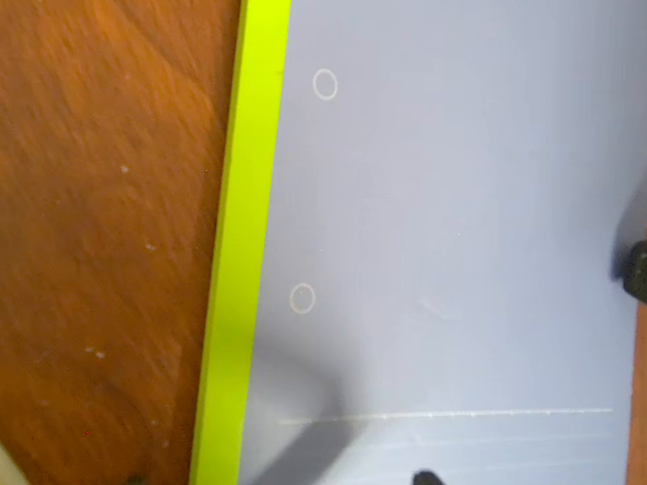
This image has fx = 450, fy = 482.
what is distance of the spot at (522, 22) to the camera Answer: 13.8 centimeters
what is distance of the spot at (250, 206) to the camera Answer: 10.3 centimeters
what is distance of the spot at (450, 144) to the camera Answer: 12.8 centimeters
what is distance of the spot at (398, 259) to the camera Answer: 12.2 centimeters
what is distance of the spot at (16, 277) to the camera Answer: 8.3 centimeters
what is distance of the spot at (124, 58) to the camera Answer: 9.1 centimeters
